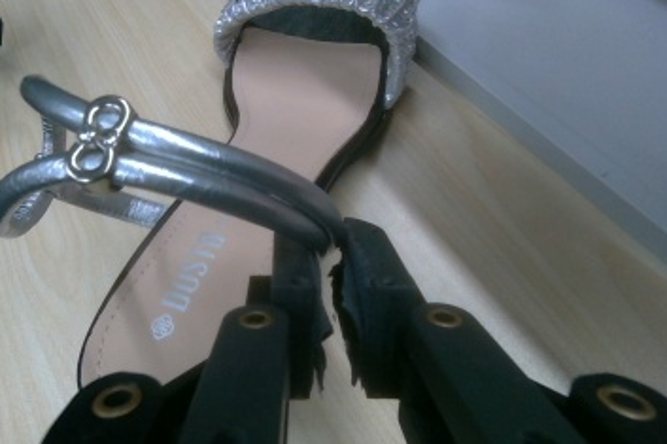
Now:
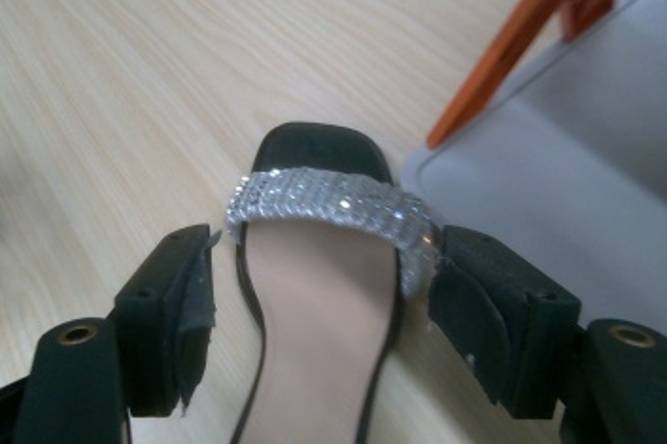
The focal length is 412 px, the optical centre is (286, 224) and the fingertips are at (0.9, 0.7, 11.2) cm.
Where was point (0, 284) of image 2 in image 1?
[5, 115]
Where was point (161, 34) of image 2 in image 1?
out of view
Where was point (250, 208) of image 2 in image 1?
[234, 8]
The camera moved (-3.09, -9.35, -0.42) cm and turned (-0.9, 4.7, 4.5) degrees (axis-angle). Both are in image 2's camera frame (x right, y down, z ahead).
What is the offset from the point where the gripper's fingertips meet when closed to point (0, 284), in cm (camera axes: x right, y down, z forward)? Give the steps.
Match in image 1: (5, 115)
Lens distortion: small
Without the rotation = (5, 115) rotated by (0.9, -4.7, -4.5) degrees = (-58, 126)
Shift in y = 126 - 284 = -158 px
Pixels from centre = 126 - 224 = -98 px
Depth = (focal length * move down - pixels from centre * move ahead) / shift = (412 * (-9.35) - (-98) * (-0.42)) / (-158) = (-3852.2 - 41.16) / (-158) = -3893.36 / (-158) = 24.6 cm
Right of the camera = (x - centre x) * depth / focal length = (0 - 286) * 24.6 / 412 = -17.1 cm
Down from the camera = (y - centre y) * depth / focal length = (284 - 224) * 24.6 / 412 = 3.6 cm
From the fingertips = (right, down, depth) - fingertips = (-17.1, 3.6, 24.6) - (0.9, 0.7, 11.2) = (-18.0, 2.9, 13.4) cm
Between the fingers? no
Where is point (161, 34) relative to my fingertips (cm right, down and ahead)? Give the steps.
Match in image 1: out of view, so can't triangulate
Estimated depth ≈ 30.2 cm
Right of the camera = (x - centre x) * depth / focal length = (161 - 286) * 30.2 / 412 = -9.2 cm
Down from the camera = (y - centre y) * depth / focal length = (34 - 224) * 30.2 / 412 = -13.9 cm
From the fingertips = (right, down, depth) - fingertips = (-9.2, -13.9, 30.2) - (0.9, 0.7, 11.2) = (-10.1, -14.6, 19.0) cm
Between the fingers? no
